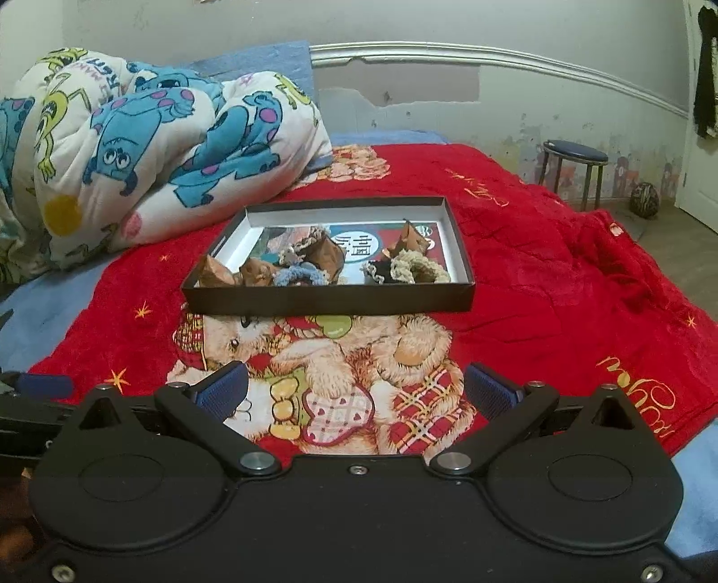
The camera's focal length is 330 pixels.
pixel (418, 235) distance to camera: 0.39 m.
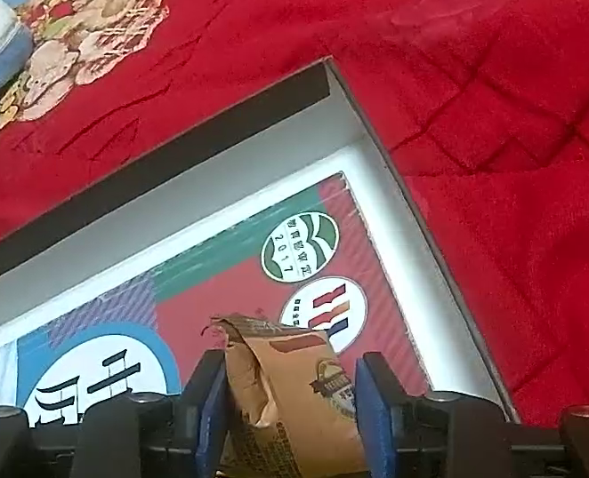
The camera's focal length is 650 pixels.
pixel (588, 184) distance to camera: 0.19 m.
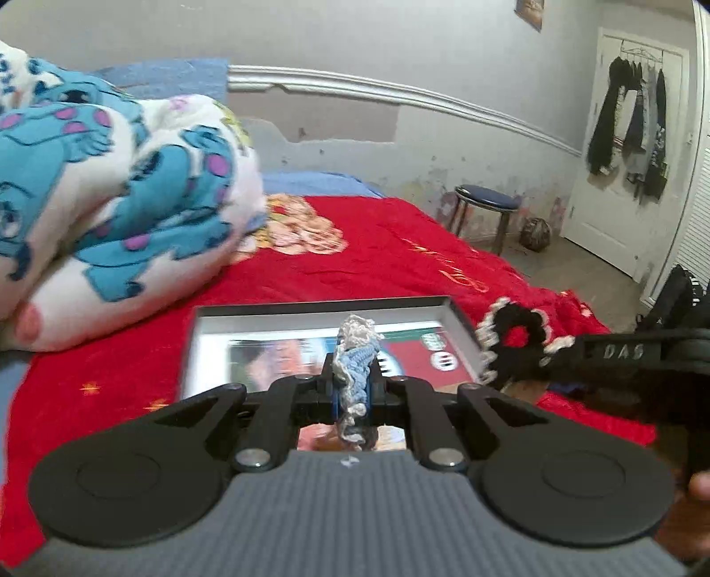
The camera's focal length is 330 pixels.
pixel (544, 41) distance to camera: 1.44 m.
